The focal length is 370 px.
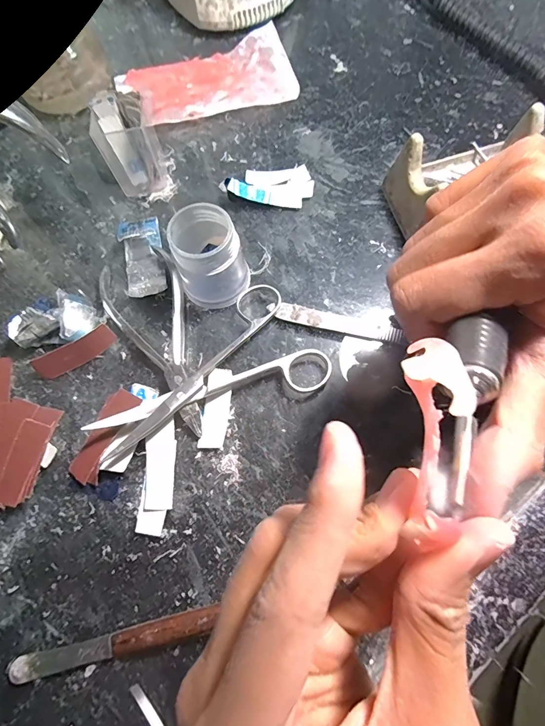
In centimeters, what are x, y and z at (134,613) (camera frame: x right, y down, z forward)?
(-6.9, 12.6, 18.8)

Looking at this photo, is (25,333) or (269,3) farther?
(269,3)

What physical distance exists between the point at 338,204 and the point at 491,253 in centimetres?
17.7

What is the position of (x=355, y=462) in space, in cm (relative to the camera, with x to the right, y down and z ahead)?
(1.9, 2.3, 8.7)

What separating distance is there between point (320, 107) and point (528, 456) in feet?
1.005

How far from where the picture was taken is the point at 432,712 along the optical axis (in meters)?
0.087

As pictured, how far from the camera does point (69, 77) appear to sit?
0.955 ft

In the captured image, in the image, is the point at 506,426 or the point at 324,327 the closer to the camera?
the point at 506,426

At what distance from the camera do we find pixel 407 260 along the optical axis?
141 mm

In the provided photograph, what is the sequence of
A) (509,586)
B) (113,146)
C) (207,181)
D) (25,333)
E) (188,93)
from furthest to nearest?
(188,93), (207,181), (113,146), (25,333), (509,586)

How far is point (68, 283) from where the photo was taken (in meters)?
0.253

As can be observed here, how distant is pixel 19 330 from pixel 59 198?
11.7cm

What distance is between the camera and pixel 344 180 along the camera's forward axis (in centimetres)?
27.7

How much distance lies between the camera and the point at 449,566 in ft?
0.294

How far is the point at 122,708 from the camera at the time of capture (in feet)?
0.576

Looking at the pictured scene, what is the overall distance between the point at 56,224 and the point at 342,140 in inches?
8.86

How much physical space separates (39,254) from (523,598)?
35.6 centimetres

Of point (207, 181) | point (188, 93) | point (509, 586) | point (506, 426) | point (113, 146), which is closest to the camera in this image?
point (506, 426)

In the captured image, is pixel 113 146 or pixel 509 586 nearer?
pixel 509 586

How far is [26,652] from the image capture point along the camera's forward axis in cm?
18.2

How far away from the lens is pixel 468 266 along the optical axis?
0.117 meters

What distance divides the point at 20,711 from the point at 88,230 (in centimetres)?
27.7

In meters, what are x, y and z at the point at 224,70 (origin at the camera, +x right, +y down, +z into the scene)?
(-0.041, -0.247, 0.314)
